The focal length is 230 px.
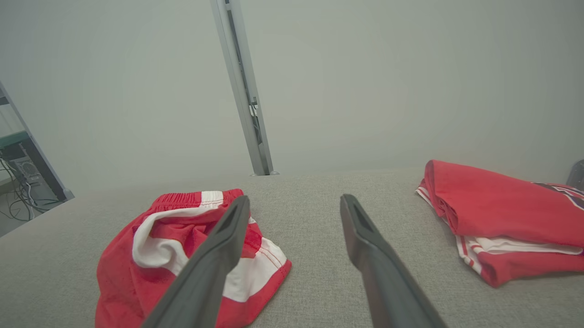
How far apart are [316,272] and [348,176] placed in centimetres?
23.5

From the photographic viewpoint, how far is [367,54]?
60.1 cm

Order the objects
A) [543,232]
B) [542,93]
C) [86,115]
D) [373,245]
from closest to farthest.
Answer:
[373,245] < [543,232] < [542,93] < [86,115]

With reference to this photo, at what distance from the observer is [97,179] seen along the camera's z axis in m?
0.952

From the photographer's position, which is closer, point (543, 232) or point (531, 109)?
point (543, 232)

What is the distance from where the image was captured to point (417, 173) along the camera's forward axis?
15.98 inches

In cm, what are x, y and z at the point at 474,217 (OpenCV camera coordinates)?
(19.6, 3.9, 23.7)

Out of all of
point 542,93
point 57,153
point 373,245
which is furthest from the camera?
point 57,153

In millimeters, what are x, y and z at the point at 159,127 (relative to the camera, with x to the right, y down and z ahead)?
(-470, -192, 795)

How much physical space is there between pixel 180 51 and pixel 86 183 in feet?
2.491

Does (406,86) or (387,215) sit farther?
(406,86)

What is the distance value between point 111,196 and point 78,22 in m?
0.620

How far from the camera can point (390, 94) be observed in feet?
2.067

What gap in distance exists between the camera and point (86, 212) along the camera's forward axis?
1.483 feet

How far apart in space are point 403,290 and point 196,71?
0.802 m

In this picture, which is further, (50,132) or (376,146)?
(50,132)

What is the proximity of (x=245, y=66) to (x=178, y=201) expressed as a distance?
57.8 centimetres

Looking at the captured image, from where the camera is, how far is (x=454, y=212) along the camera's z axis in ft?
0.814

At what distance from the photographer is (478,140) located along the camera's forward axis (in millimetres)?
635

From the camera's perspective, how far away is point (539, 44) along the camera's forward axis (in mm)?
511

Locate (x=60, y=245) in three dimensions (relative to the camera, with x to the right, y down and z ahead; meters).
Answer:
(-0.373, 0.104, 0.349)

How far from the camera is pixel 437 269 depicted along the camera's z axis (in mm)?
219

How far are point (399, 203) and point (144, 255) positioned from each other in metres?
0.310
